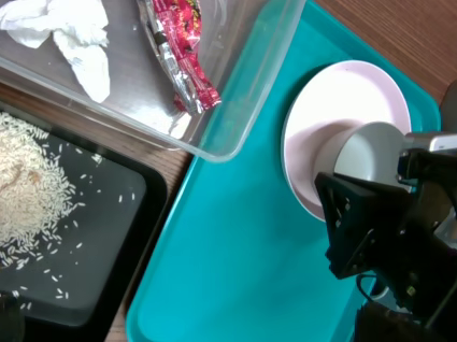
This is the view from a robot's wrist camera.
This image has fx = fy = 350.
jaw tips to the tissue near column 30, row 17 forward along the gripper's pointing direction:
21.2 cm
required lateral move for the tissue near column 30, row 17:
Left
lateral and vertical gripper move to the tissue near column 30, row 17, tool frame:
Left: 11.7 cm, up: 7.5 cm
